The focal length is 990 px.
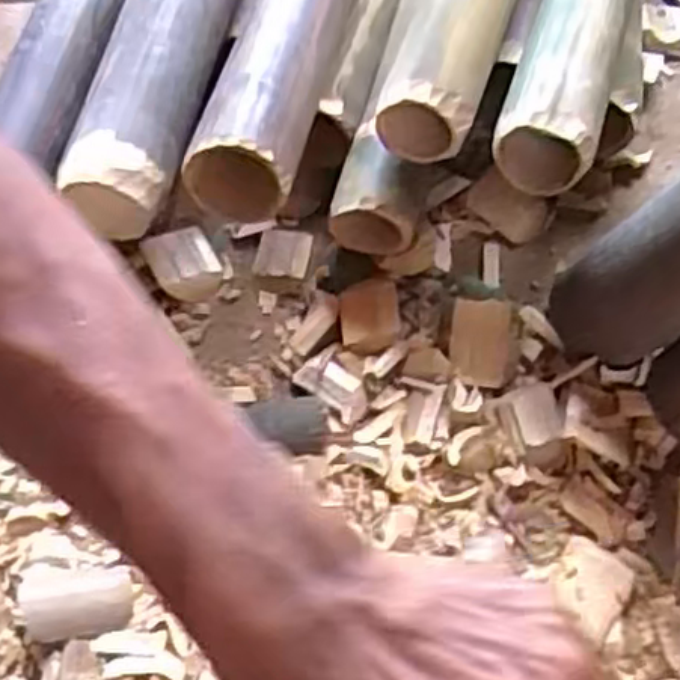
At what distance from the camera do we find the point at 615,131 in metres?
0.654

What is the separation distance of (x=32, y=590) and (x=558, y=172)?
0.366 metres

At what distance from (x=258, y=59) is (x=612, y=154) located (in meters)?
0.259

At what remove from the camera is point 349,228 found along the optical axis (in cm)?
61.3

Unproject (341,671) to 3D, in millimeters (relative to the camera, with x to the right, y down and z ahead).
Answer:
(1, 89, 278)

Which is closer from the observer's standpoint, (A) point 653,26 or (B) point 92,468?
(B) point 92,468

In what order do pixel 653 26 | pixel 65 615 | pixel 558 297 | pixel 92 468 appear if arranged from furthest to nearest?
pixel 653 26
pixel 558 297
pixel 65 615
pixel 92 468

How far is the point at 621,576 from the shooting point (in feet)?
1.787

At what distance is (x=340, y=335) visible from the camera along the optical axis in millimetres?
611

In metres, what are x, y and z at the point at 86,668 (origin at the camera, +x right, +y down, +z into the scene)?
(-0.126, 0.162, 0.518)

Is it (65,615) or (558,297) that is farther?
(558,297)

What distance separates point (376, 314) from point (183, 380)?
32.4 cm

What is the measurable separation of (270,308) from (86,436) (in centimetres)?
35.7

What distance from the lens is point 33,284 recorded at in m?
0.273

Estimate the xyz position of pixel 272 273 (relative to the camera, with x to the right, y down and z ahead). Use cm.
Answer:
(-4.4, -4.3, 63.8)

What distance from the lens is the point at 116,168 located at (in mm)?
553

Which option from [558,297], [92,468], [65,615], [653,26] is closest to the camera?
[92,468]

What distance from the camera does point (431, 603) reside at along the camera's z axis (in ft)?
0.978

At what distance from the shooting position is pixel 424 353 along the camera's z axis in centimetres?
60.1

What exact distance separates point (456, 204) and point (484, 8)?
138mm

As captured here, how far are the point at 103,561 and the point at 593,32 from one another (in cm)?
41.7

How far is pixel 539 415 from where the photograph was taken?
584mm

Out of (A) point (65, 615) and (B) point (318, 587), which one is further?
(A) point (65, 615)
